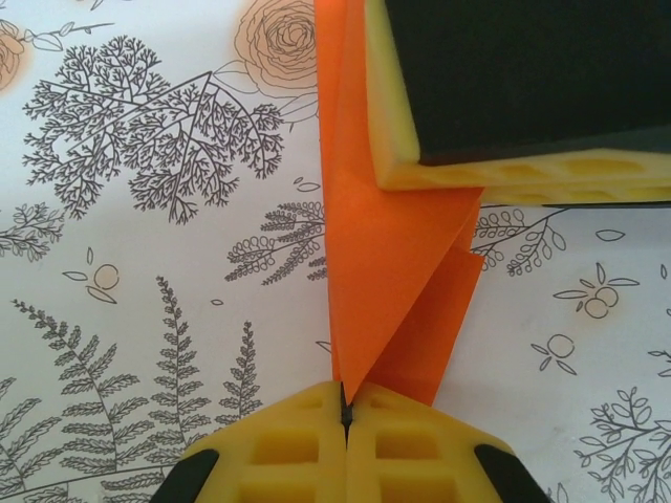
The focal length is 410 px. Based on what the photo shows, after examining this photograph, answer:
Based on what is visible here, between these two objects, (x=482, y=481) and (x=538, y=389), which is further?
(x=538, y=389)

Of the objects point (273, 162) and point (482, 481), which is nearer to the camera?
point (482, 481)

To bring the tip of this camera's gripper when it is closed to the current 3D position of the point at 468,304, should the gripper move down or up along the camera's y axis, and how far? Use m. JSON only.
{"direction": "up", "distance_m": 0.022}

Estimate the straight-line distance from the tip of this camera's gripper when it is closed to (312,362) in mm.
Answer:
14

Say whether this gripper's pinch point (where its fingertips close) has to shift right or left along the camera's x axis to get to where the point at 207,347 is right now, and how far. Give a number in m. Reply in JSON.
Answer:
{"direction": "left", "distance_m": 0.036}

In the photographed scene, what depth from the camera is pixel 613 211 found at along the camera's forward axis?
0.336 feet

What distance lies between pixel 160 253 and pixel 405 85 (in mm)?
83

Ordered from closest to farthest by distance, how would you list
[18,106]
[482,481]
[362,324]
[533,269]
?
1. [482,481]
2. [362,324]
3. [533,269]
4. [18,106]

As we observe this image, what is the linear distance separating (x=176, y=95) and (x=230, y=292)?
64mm

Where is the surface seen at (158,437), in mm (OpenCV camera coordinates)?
(-46, 47, 103)

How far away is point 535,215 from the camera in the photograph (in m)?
0.104

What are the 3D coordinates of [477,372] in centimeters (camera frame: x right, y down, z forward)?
(3.3, 2.9, 9.8)

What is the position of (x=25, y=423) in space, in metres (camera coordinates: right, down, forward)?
(-0.083, 0.046, 0.107)

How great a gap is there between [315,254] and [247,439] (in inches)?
2.05

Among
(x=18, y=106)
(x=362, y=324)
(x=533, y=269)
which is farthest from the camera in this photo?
(x=18, y=106)

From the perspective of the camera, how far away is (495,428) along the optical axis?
0.311 feet

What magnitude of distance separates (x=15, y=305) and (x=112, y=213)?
0.123 feet

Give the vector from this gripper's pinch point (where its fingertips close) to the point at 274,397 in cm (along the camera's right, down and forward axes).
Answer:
(-1.8, 0.2, 0.8)

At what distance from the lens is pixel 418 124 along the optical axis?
0.060 metres

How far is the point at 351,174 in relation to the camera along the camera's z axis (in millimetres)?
87

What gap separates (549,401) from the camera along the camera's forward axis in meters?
0.095

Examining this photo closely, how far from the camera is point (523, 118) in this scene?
0.160ft

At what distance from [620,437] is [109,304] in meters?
0.131

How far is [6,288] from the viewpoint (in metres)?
0.116

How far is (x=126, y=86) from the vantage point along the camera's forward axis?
127 mm

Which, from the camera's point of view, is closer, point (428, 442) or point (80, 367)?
point (428, 442)

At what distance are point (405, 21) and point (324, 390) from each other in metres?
0.069
